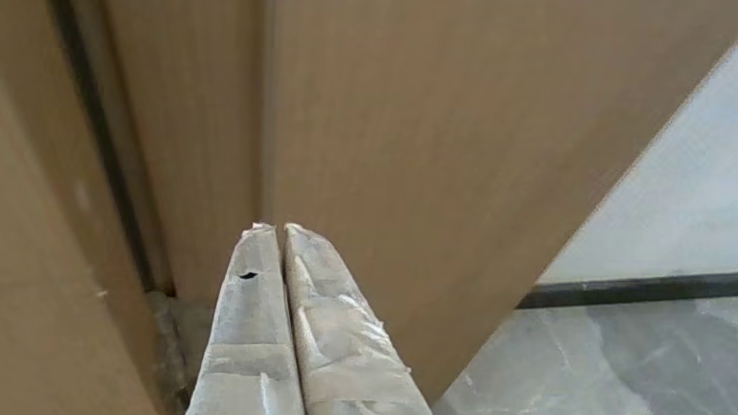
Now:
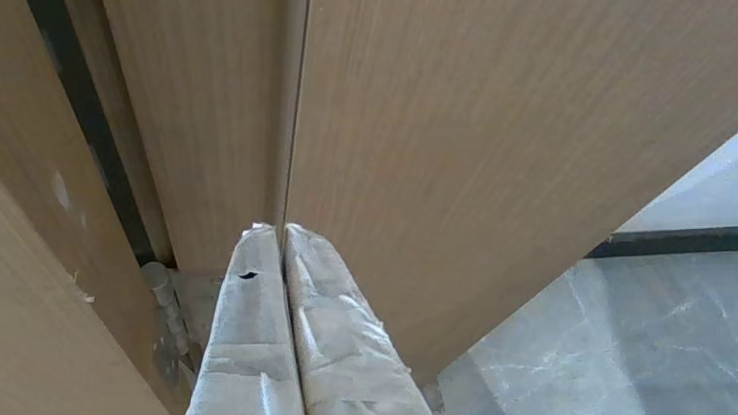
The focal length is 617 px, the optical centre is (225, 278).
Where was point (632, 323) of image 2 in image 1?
[612, 368]
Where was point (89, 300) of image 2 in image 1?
[102, 294]
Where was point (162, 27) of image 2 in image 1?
[165, 69]
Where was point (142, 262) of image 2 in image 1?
[145, 288]
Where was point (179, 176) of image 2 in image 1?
[178, 202]
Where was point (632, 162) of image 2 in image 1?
[559, 183]
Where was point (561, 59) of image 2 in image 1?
[480, 90]
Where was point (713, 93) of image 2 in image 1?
[609, 120]
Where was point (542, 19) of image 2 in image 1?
[459, 57]
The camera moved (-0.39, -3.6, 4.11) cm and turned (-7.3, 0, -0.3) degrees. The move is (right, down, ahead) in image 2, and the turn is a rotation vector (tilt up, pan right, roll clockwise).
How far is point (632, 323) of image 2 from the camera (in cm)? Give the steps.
Match in image 1: (612, 368)
Lens distortion: small
Corrected for the turn = (612, 368) rotated by (7.3, 0, 0.3) degrees = (608, 291)
Disparity in y = 291 − 323 = -32 px
Pixels from centre = 291 − 278 = 13 px
Depth = (focal length × move down − pixels from centre × move ahead) / disparity = (617 × (-3.6) − 13 × 4.11) / (-32) = (-2221.2 − 53.43) / (-32) = -2274.63 / (-32) = 71.1 cm
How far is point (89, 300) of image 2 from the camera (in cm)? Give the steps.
Match in image 1: (102, 294)
Lens distortion: small
Corrected for the turn = (102, 294) rotated by (7.3, 0, 0.3) degrees = (102, 215)
Disparity in y = 215 − 300 = -85 px
Pixels from centre = 215 − 278 = -63 px
Depth = (focal length × move down − pixels from centre × move ahead) / disparity = (617 × (-3.6) − (-63) × 4.11) / (-85) = (-2221.2 − (-258.93)) / (-85) = -1962.27 / (-85) = 23.1 cm
